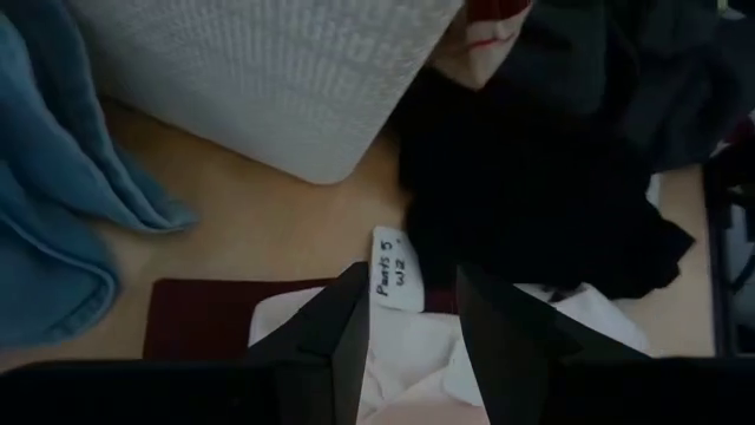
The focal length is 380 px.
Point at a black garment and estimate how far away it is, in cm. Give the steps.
Pixel: (531, 208)
Edge pixels: (534, 283), (546, 109)
Size in pixels = sqrt((546 - 534)^2 + (283 - 109)^2) = 174 px
Physical size ≈ 10.2 cm
Depth = focal length * physical size / size in pixels = 380 * 10.2 / 174 = 22.3 cm
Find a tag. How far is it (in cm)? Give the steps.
Pixel: (396, 287)
Edge pixels: (397, 230), (397, 308)
Size in pixels = 308 - 230 = 78 px
Physical size ≈ 4.7 cm
Depth = focal length * physical size / size in pixels = 380 * 4.7 / 78 = 22.9 cm
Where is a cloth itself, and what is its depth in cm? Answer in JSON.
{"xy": [69, 175], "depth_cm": 16.0}
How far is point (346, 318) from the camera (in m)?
0.072
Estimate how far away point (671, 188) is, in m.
0.322
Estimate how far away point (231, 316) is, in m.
0.201
